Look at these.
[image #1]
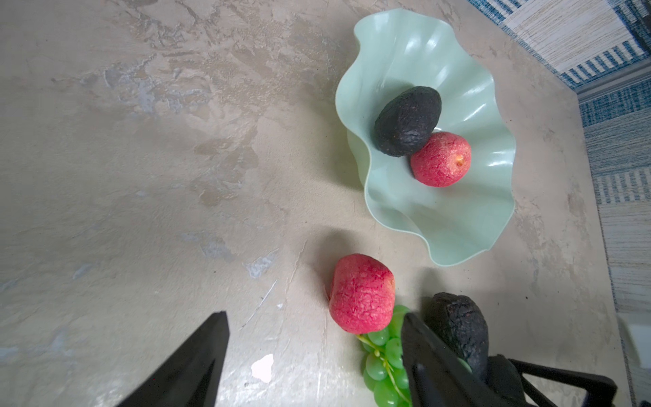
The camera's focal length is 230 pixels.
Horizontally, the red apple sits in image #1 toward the right.
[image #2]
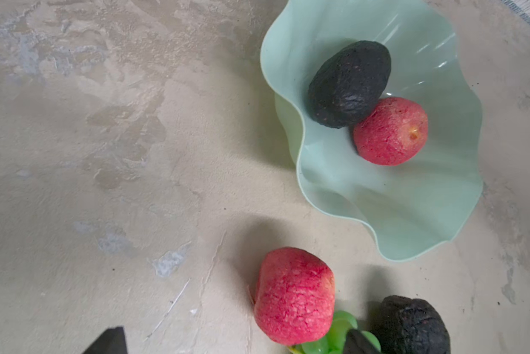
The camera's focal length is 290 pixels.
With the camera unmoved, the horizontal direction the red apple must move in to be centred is left.
